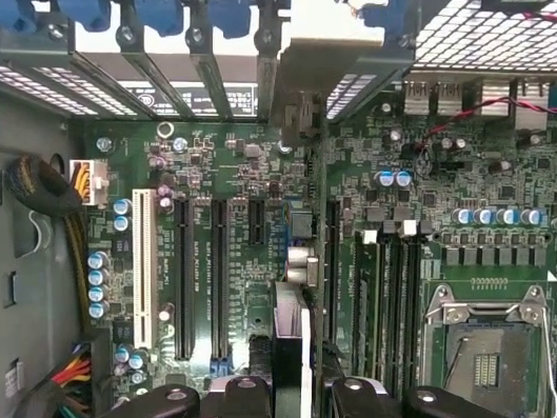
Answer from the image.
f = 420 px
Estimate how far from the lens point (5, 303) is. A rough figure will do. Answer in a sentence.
It's 7 inches away.

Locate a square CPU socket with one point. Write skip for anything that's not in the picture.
(490, 357)

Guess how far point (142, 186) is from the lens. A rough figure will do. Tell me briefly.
Maybe 9 inches.

